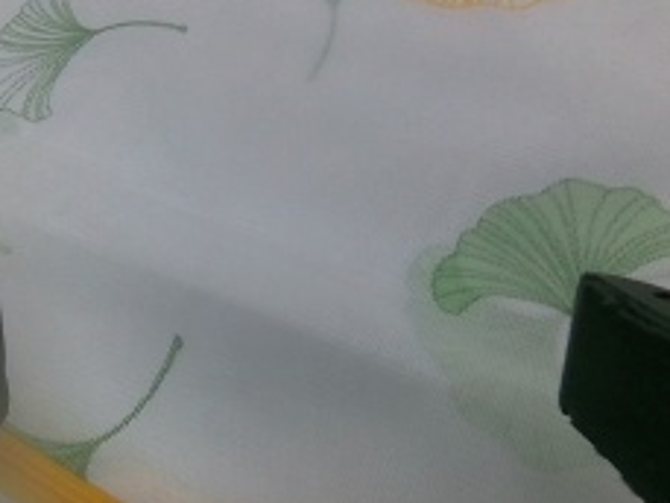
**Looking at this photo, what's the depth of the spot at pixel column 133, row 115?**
16.6 cm

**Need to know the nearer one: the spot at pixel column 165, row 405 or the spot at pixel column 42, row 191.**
the spot at pixel column 165, row 405

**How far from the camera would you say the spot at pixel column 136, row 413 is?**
12.8 cm

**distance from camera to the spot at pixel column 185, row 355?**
13.4 cm

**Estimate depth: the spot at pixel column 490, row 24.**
17.7 cm

